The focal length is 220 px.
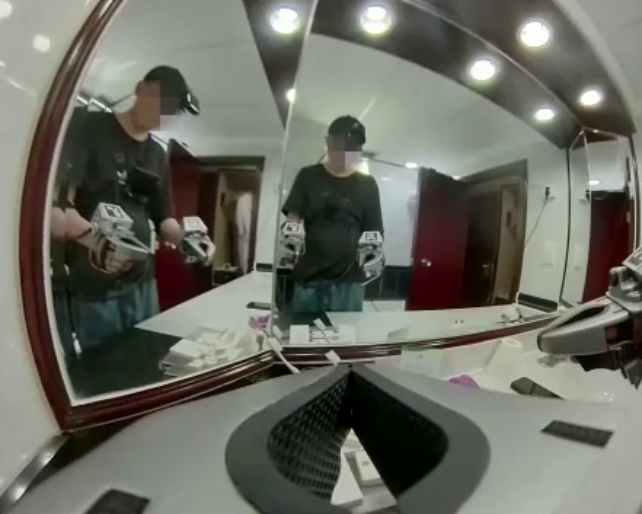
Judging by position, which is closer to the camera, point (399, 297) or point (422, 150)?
point (422, 150)

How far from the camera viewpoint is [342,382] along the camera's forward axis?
92mm

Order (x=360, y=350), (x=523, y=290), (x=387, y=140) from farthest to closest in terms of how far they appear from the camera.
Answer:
(x=387, y=140) → (x=523, y=290) → (x=360, y=350)

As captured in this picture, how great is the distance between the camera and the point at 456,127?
139.6cm

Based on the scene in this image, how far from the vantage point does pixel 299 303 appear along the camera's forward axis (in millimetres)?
1089

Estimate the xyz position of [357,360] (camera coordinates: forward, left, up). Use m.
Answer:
(0.466, -0.079, -0.236)

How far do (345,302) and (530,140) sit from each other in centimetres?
191.6

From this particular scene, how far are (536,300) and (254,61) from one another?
2420mm

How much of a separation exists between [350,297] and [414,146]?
1.637 m

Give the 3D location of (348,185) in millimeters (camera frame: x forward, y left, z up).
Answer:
(1004, -128, 340)

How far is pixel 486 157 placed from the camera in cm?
163.5

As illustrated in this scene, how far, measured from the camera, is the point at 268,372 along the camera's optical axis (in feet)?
1.407

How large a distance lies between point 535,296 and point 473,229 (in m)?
1.275

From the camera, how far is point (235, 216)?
2303 millimetres

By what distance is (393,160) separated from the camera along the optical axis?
2.241 meters

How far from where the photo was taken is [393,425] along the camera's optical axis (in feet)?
0.215

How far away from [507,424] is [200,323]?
92.8cm

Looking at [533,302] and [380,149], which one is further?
[380,149]

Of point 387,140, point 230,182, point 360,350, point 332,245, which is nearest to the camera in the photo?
point 360,350

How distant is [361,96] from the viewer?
4.231ft

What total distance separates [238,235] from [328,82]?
67.95 inches

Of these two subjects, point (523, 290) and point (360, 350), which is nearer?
point (360, 350)

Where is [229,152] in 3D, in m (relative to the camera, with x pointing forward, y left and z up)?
(2.037, 0.942, 1.049)
